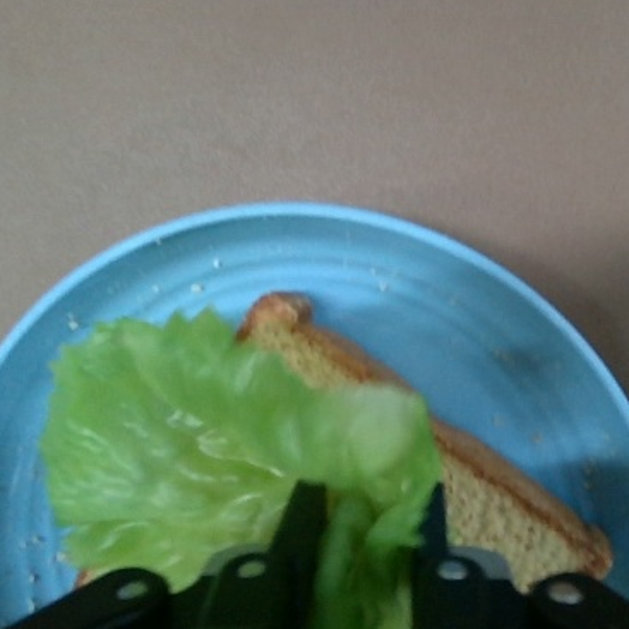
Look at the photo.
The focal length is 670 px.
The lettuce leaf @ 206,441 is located 47 mm from the end effector's fingertips.
